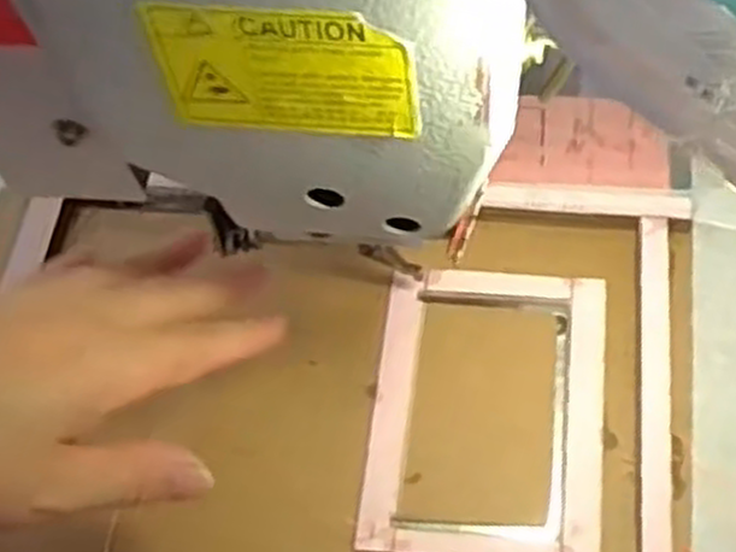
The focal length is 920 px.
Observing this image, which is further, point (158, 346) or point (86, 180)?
point (158, 346)

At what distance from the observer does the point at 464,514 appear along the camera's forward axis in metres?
0.35

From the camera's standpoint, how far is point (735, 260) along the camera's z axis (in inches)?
15.25

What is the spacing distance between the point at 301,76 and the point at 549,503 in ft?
0.67

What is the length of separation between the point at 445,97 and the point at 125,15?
0.07 meters

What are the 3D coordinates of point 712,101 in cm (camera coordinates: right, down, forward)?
(7.0, -3.6, 18.3)

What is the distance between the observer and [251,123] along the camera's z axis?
0.24m

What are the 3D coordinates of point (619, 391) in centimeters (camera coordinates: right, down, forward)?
(10.2, 4.7, 36.4)

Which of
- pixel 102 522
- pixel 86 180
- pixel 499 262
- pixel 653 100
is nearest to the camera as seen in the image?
pixel 653 100

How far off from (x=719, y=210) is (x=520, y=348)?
4.33 inches

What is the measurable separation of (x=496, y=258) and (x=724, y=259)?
100mm

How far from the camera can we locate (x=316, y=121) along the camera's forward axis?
0.24 meters

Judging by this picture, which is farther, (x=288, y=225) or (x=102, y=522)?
(x=102, y=522)

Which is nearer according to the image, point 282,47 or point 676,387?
point 282,47

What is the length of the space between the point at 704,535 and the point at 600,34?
0.23 m

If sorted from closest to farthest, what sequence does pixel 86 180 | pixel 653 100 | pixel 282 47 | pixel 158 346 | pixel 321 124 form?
pixel 653 100
pixel 282 47
pixel 321 124
pixel 86 180
pixel 158 346

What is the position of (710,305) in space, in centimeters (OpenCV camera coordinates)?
(14.6, 1.2, 38.1)

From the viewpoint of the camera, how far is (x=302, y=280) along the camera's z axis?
15.34 inches

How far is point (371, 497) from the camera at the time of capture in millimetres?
358

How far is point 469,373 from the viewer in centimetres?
38.3

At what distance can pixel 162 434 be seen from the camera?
362mm

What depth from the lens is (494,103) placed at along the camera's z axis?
22.4 cm

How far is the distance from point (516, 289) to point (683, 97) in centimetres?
21.9
